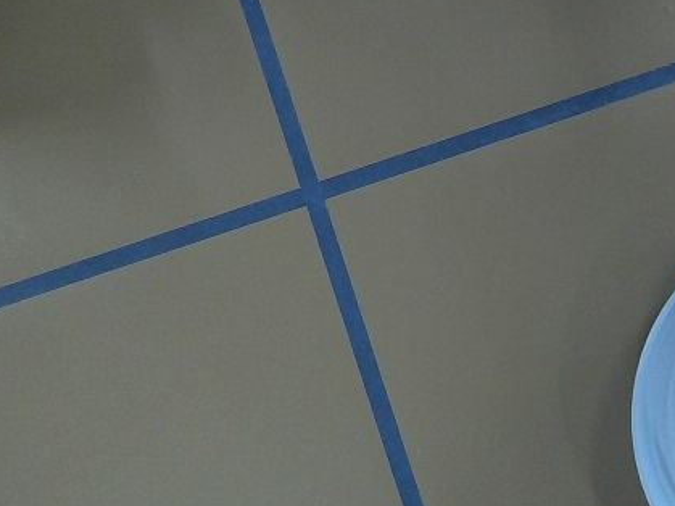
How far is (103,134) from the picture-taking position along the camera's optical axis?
15.98 inches

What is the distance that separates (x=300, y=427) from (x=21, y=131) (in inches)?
8.42

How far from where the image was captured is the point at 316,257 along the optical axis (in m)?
0.393

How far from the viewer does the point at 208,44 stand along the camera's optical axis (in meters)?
0.402

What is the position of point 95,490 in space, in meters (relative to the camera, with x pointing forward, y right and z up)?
(0.401, -0.124, -0.123)

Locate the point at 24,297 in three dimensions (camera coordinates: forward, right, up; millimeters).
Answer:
(407, -162, -23)

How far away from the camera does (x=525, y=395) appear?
1.246ft

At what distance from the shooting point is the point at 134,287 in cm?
40.2

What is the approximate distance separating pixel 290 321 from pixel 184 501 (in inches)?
4.22

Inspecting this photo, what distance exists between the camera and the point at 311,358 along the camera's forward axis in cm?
39.2

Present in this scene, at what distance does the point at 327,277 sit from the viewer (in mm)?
393

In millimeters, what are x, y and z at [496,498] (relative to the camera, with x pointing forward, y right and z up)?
(380, 82, -126)

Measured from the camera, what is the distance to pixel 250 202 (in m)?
0.398

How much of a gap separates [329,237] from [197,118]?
94mm

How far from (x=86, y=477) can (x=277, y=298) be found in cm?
13.5

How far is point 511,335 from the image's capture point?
0.381 m

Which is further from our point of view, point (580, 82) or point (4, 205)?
point (4, 205)

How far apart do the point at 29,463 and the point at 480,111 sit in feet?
0.974

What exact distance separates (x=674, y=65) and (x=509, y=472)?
0.750ft
